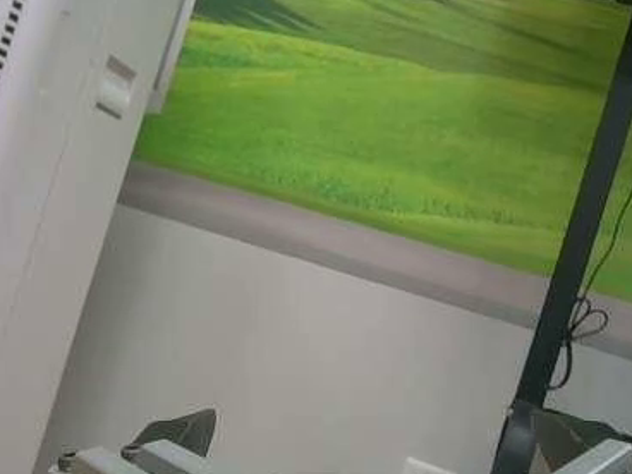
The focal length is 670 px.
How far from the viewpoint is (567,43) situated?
1086 millimetres

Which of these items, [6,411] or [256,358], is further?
[256,358]

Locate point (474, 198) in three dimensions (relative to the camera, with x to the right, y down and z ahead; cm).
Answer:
(25.9, -6.2, 109.5)

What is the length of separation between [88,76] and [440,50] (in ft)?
1.875

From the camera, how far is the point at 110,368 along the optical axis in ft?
4.013

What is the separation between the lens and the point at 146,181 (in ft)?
4.081

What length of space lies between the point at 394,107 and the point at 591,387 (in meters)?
0.555

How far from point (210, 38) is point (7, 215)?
0.574 meters

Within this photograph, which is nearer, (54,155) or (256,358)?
(54,155)

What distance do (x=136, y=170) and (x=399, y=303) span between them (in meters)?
0.537

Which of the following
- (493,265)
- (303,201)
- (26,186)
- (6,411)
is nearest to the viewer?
(26,186)

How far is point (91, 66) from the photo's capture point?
0.881 meters

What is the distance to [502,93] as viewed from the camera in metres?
1.103

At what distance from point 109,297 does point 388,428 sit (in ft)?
1.825

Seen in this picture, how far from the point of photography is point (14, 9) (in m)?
0.771

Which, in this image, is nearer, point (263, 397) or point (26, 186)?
point (26, 186)

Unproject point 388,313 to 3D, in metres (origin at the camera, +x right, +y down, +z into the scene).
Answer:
(0.121, 0.127, 1.109)

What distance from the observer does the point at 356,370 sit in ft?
3.648

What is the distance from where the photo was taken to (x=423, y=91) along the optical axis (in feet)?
3.728

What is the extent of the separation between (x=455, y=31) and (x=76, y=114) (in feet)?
2.052

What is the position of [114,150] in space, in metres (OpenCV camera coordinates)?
(-0.287, -0.123, 0.980)

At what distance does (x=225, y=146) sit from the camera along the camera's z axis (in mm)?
1213

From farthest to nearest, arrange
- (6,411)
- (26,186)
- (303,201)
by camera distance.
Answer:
(303,201), (6,411), (26,186)
